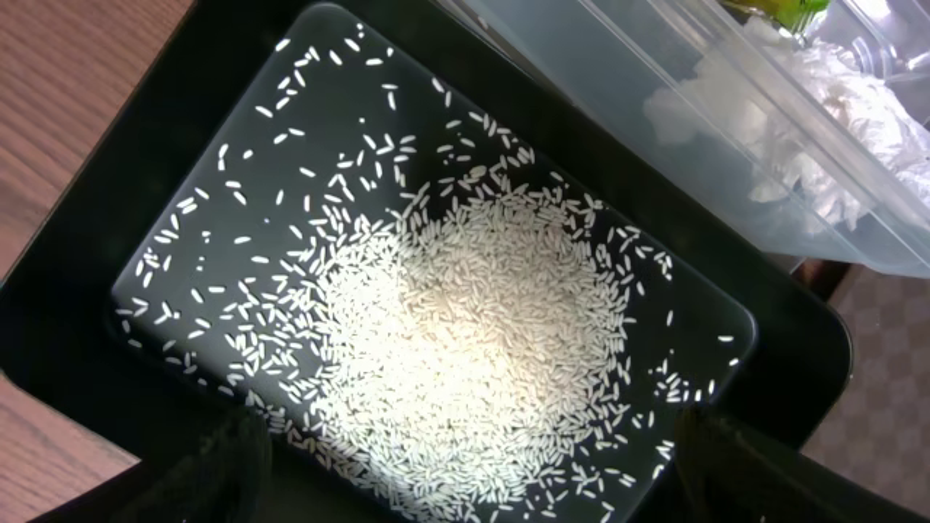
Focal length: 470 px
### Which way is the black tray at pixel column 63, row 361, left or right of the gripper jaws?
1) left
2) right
1)

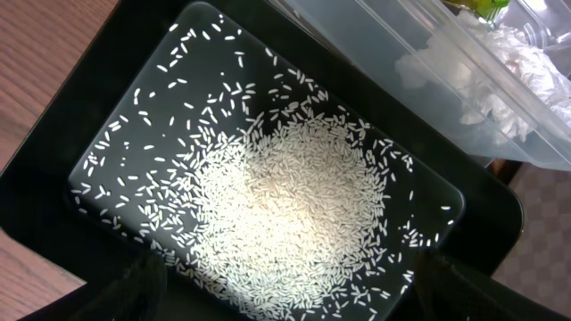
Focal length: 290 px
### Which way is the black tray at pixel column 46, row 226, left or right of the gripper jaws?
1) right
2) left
2)

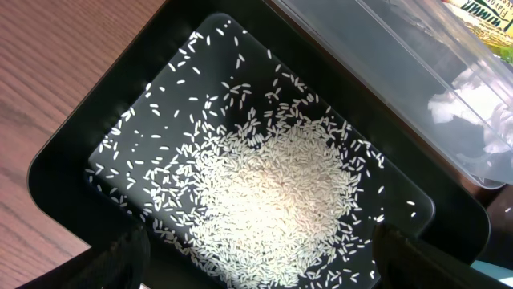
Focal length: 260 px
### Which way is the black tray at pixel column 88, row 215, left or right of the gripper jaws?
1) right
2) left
2)

